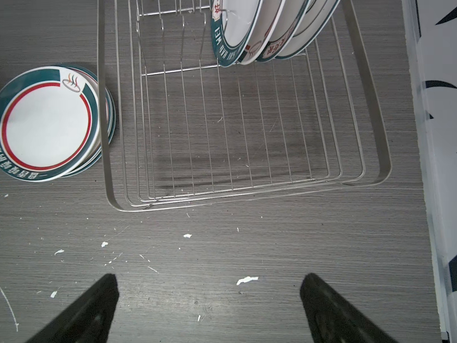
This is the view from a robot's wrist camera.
Determine if the large plate seen at x=43, y=122 sits right or left of the small plate seen at x=235, y=15 in the picture.
Answer:
Left
Which horizontal direction in the frame leads the large plate seen at x=43, y=122 to the dish rack seen at x=273, y=129?
Answer:
Right
To reach the small plate seen at x=235, y=15, does the gripper need to move down or up in the image?
Answer:
Up
Should the gripper move down or up in the image to stay away from the large plate seen at x=43, y=122?
Answer:
Down
